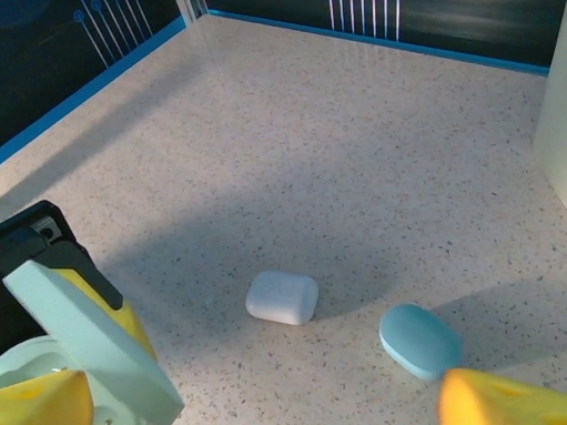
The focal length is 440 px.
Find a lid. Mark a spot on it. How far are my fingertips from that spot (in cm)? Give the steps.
Where the fingertips would meet: pixel (264, 393), depth ≈ 9.3 cm
Lid: pixel (92, 339), depth ≈ 9.9 cm
Forward = object depth - fingertip depth = 9.9 - 9.3 = 0.6 cm
Right of the fingertips ≈ -3.9 cm
Down from the fingertips ≈ -1.0 cm
Total distance = √(forward² + right² + down²) = √(0.6² + (-3.9)² + (-1.0)²) = 4.1 cm
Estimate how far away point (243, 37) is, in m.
0.711
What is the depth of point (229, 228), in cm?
45.2
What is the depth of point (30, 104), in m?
0.714
